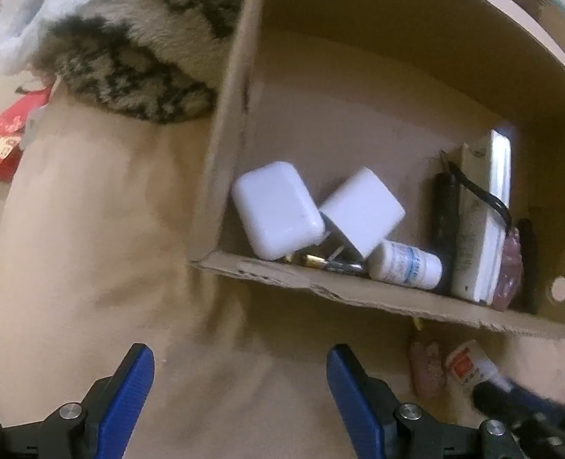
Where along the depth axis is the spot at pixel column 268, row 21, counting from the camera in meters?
Approx. 0.199 m
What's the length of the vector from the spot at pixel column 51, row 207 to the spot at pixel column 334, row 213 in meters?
Approx. 0.188 m
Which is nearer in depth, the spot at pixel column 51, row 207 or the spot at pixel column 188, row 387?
The spot at pixel column 188, row 387
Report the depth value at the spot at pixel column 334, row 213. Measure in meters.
Approx. 0.181 m
